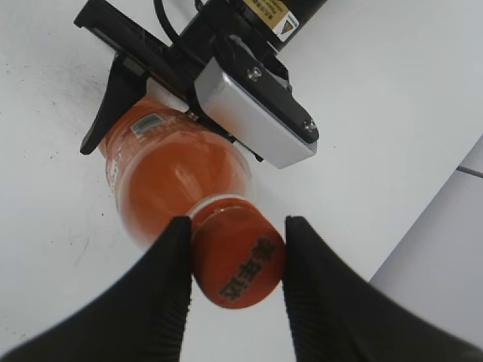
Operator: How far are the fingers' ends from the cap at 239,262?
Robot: about 0.6 inches
